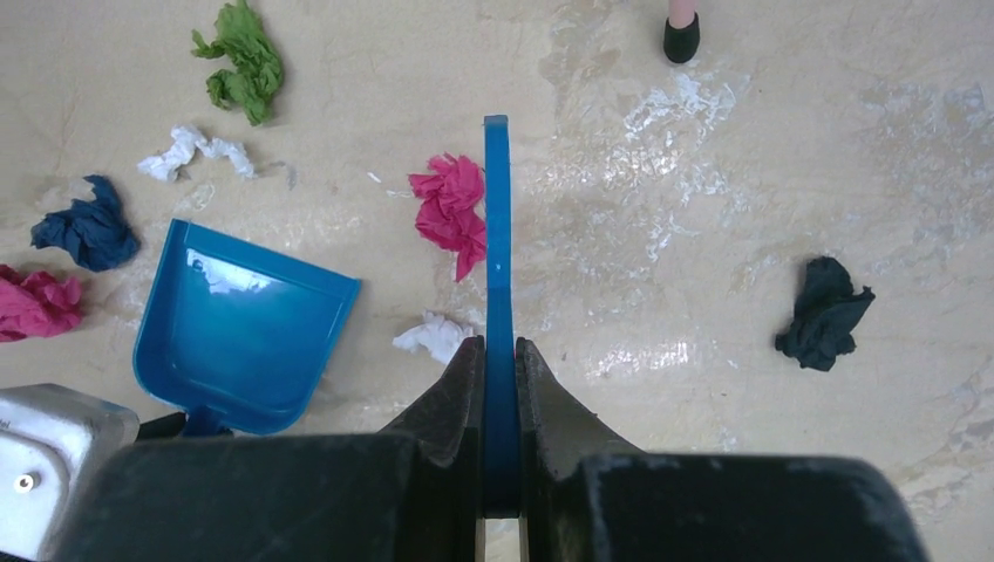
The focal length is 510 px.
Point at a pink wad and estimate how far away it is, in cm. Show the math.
Position in the image: (450, 225)
Edges: (442, 156), (461, 279)
Apparent size = sqrt((461 - 442)^2 + (279 - 156)^2) = 124 px
Physical size: about 7.5 cm
Depth = focal length * physical size / apparent size = 510 * 7.5 / 124 = 30.8 cm
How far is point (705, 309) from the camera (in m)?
0.324
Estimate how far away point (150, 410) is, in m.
0.346
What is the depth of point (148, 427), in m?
0.289
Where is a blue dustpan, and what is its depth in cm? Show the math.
Position in the image: (246, 309)
Edges: (144, 313), (321, 374)
Apparent size = sqrt((321 - 144)^2 + (374 - 313)^2) = 187 px
Physical size: about 12.0 cm
Depth = focal length * physical size / apparent size = 510 * 12.0 / 187 = 32.7 cm
